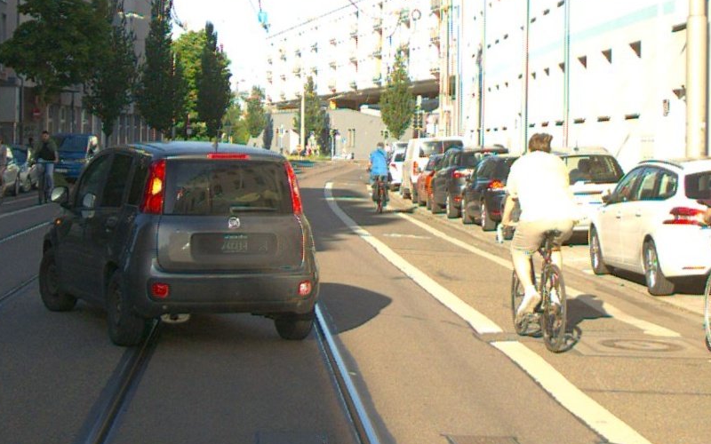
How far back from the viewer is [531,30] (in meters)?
44.5

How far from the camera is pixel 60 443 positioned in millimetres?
7360

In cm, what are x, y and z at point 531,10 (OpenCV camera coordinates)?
(543, -624, 4441)

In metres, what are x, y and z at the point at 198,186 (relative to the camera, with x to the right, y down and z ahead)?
(-1.18, -0.25, 10.74)

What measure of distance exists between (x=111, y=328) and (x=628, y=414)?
488 cm

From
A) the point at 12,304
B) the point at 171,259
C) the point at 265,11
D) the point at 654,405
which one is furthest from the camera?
the point at 265,11

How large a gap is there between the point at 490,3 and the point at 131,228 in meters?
45.8

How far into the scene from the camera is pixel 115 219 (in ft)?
37.0

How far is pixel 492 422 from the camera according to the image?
27.6ft

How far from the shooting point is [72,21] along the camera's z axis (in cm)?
5405

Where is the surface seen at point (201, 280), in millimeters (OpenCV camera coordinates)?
(-1136, 407, 10533)

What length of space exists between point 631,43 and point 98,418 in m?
24.9

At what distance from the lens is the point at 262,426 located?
799cm

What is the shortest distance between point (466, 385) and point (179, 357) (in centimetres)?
218

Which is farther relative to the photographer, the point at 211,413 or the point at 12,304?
the point at 12,304

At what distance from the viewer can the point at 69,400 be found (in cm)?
865

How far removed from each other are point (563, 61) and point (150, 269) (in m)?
29.1

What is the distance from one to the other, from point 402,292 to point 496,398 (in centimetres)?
634

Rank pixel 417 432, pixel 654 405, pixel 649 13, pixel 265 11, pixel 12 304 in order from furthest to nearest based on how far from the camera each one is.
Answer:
pixel 265 11, pixel 649 13, pixel 12 304, pixel 654 405, pixel 417 432

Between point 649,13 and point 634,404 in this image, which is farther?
point 649,13

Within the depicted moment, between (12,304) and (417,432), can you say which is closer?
(417,432)

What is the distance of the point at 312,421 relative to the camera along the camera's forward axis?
26.8 ft

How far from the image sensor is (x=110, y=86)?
68.2m
